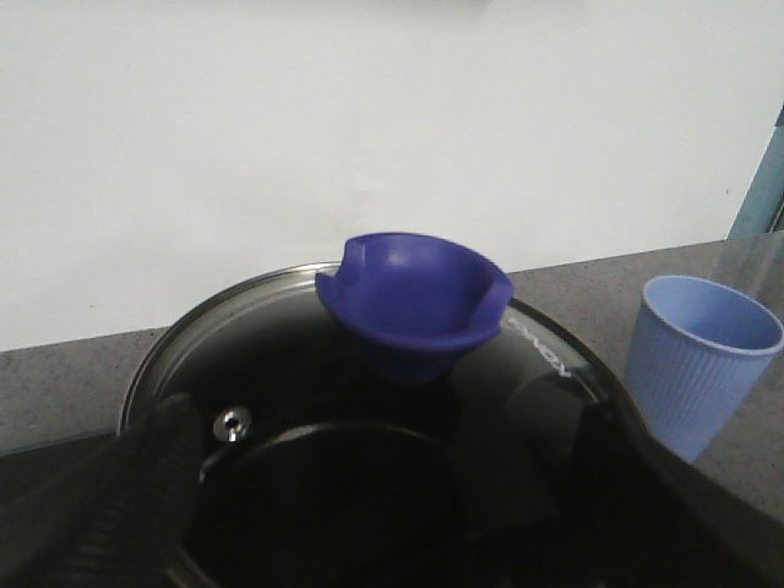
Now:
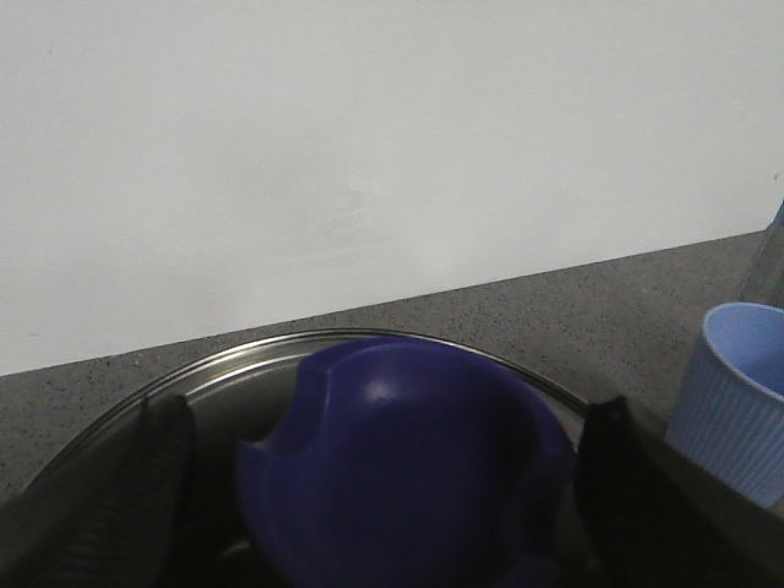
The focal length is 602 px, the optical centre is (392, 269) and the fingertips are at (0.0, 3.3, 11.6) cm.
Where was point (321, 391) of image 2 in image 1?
[360, 258]
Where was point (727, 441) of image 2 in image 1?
[664, 383]
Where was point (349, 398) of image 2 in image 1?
[377, 264]
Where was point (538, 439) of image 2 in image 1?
[492, 282]
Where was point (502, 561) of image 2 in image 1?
[464, 330]
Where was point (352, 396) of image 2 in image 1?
[378, 263]
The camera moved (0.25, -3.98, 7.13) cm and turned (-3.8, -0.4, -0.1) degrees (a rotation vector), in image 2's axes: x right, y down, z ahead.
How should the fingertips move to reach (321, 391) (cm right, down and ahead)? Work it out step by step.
Match in image 1: (360, 258)
Lens distortion: small
Corrected for the turn = (360, 258) rotated by (3.8, 0.4, 0.1) degrees = (364, 218)
Parallax in y = 218 - 391 = -173 px
Pixels from centre = 218 - 269 = -51 px
Depth = (focal length * move down - pixels from centre * move ahead) / parallax = (602 * (-3.98) - (-51) * 7.13) / (-173) = (-2395.96 - (-363.63)) / (-173) = -2032.33 / (-173) = 11.7 cm
Right of the camera = (x - centre x) * depth / focal length = (321 - 392) * 11.7 / 602 = -1.4 cm
Down from the camera = (y - centre y) * depth / focal length = (391 - 269) * 11.7 / 602 = 2.4 cm
From the fingertips = (right, down, depth) - fingertips = (-1.4, 2.4, 11.7) - (0.0, 3.3, 11.6) = (-1.4, -0.9, 0.1) cm
Between the fingers? maybe
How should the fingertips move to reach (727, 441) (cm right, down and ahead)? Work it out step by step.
Match in image 1: (664, 383)
Lens distortion: small
Corrected for the turn = (664, 383) rotated by (3.8, 0.4, 0.1) degrees = (666, 343)
Parallax in y = 343 - 441 = -98 px
Pixels from centre = 343 - 269 = 74 px
Depth = (focal length * move down - pixels from centre * move ahead) / parallax = (602 * (-3.98) - 74 * 7.13) / (-98) = (-2395.96 - 527.62) / (-98) = -2923.58 / (-98) = 29.8 cm
Right of the camera ≈ 16.3 cm
Down from the camera ≈ 8.4 cm
From the fingertips = (right, down, depth) - fingertips = (16.3, 8.4, 29.8) - (0.0, 3.3, 11.6) = (16.3, 5.1, 18.2) cm
Between the fingers? no
